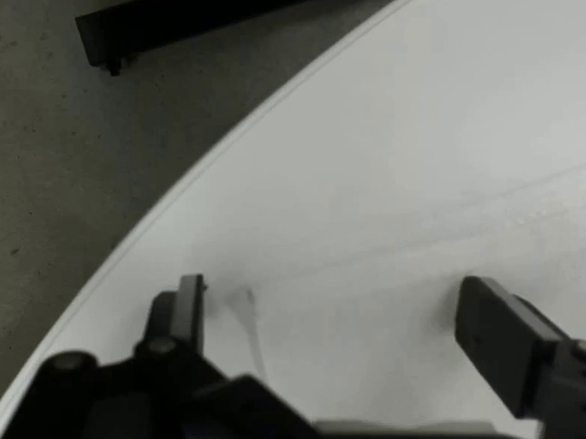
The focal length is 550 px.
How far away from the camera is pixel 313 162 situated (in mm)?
171

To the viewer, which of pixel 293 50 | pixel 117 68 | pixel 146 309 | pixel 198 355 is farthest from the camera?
pixel 293 50

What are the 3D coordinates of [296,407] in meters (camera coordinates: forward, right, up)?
(0.179, 0.001, -0.062)

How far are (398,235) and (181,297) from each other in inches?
2.90

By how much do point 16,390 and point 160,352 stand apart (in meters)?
0.078

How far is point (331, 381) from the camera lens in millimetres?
180

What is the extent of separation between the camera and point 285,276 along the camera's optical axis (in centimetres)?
17.3

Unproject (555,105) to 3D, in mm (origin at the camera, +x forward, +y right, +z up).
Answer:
(182, 80, 35)

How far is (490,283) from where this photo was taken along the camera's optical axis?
16.3 cm

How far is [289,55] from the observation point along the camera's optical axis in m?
0.880

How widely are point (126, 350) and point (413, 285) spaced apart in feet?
0.306

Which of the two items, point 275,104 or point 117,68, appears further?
point 117,68

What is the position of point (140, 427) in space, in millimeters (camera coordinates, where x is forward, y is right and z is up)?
(110, -32, -43)

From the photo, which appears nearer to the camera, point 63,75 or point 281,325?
point 281,325

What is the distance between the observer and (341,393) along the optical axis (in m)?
0.181

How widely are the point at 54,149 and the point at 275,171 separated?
0.768 meters

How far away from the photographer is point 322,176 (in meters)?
0.172

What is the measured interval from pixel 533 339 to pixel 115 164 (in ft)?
2.642

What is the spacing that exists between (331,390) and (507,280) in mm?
67

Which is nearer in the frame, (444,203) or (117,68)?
(444,203)

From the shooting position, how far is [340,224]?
0.573 feet

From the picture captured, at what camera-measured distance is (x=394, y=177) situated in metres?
0.176

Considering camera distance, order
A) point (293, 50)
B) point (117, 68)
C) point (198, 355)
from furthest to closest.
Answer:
point (293, 50) → point (117, 68) → point (198, 355)
